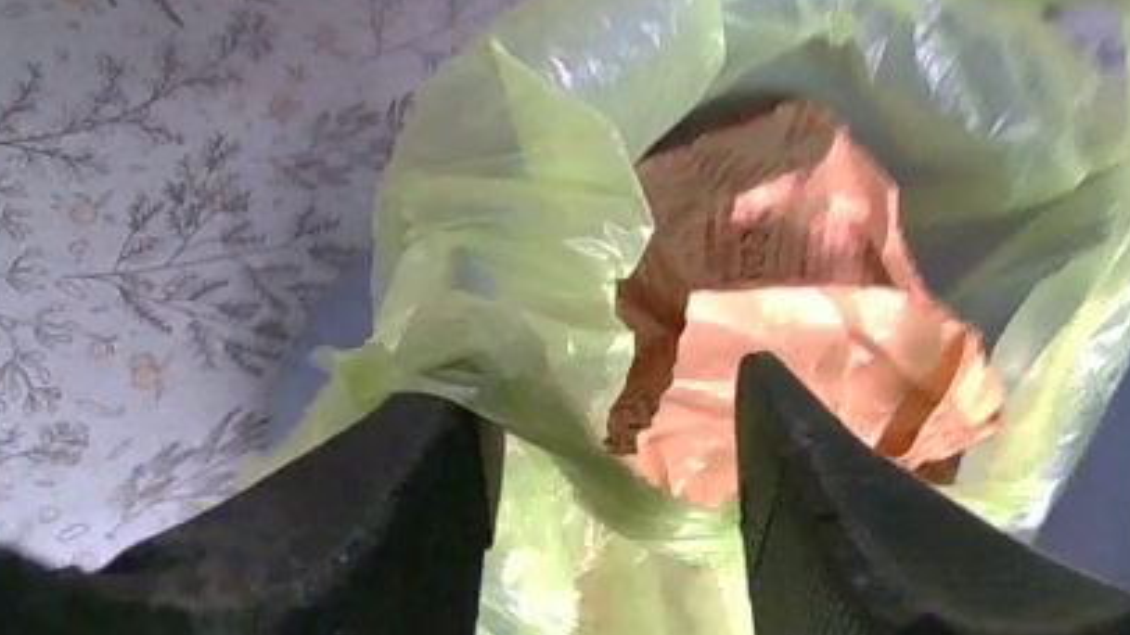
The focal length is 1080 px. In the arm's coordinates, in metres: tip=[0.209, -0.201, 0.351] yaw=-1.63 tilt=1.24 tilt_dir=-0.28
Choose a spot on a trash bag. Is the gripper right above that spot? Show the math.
Trash bag: pixel (1039, 162)
Going straight down, the gripper lands at: (140, 475)
Gap right in the picture ≈ 0.184 m
Gap up in the picture ≈ 0.090 m
Picture right, in the arm's axes = (cos(yaw), sin(yaw)) = (cos(-1.63), sin(-1.63)) = (-0.059, -0.998)
Picture up, in the arm's axes = (-sin(yaw), cos(yaw)) = (0.998, -0.059)
Move = gap right * picture right + gap up * picture up = 0.184 * (-0.059, -0.998) + 0.090 * (0.998, -0.059) = (0.079, -0.189) m
Target = tip + move = (0.209, -0.201) + (0.079, -0.189) = (0.288, -0.390) m
Length of the move = sqrt(0.079^2 + (-0.189)^2) = 0.205 m
Lined up (within 0.02 m)? 0.205 >= 0.02, so no
